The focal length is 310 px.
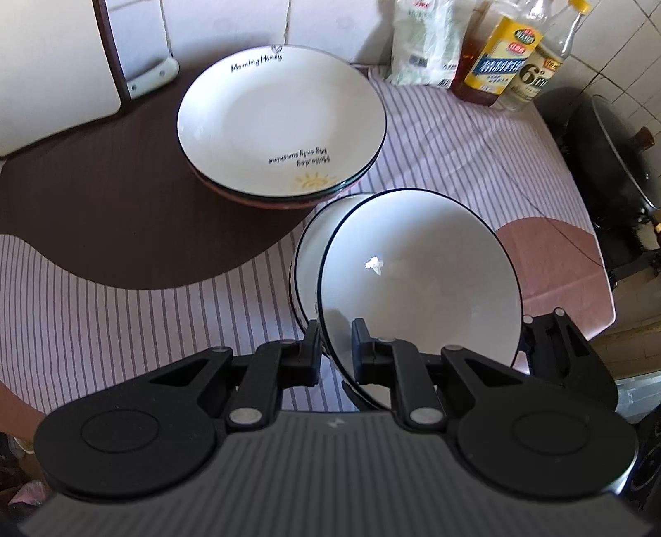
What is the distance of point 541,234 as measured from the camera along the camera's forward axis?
342mm

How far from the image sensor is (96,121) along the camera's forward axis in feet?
0.906

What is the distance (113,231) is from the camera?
9.79 inches

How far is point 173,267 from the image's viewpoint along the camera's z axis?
0.827 ft

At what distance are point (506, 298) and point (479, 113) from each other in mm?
338

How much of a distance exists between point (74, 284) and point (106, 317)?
55 mm

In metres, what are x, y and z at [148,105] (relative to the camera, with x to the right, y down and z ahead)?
(-0.224, -0.185, 0.294)

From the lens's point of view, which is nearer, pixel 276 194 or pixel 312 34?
pixel 276 194

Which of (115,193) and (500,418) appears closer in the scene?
(500,418)

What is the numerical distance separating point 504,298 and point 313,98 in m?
0.274

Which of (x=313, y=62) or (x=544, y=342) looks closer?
(x=544, y=342)

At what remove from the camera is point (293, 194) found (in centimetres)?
24.3

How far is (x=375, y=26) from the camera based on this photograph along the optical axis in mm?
319

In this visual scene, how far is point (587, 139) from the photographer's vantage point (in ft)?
1.191

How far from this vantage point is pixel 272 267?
0.269 metres

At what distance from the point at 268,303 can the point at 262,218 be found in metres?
0.079

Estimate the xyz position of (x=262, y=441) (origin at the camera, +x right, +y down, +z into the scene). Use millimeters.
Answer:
(-14, 37, 53)
